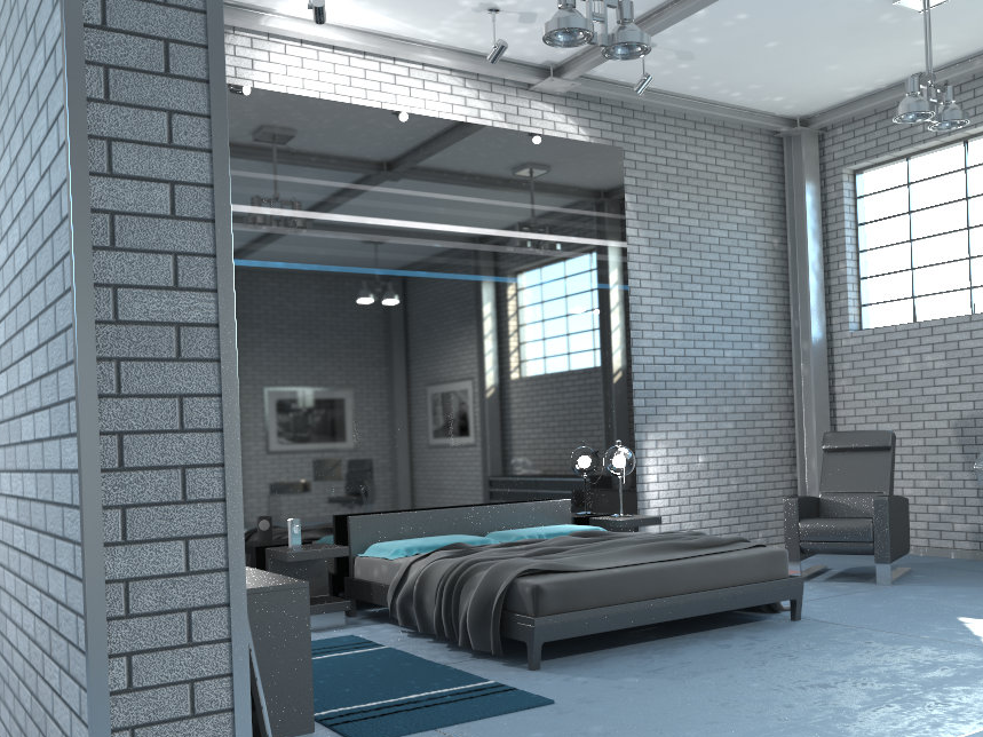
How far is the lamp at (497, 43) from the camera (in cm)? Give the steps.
Edges: (496, 6), (496, 63)
Physical size ≈ 38.1 cm
Size in the image = 63 - 6 = 57 px
Focal length ≈ 1010 px
Depth = focal length · physical size / size in the image = 1010 · 38.1 / 57 = 675.1 cm
